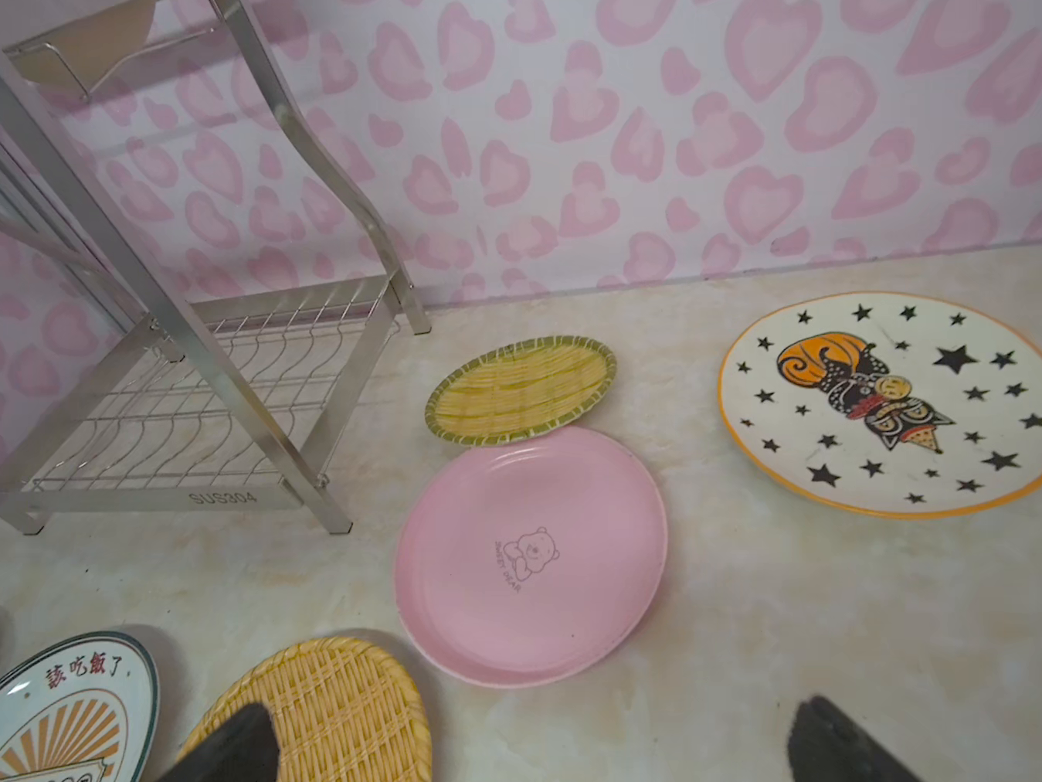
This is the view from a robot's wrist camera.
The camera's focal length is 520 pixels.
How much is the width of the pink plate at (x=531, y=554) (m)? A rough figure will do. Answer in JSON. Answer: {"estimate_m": 0.20}
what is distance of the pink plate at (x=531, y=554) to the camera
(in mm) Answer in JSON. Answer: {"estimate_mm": 387}
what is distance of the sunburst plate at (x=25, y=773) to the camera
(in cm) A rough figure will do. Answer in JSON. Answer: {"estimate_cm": 37}
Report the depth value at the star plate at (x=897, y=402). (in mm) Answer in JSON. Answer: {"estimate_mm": 391}
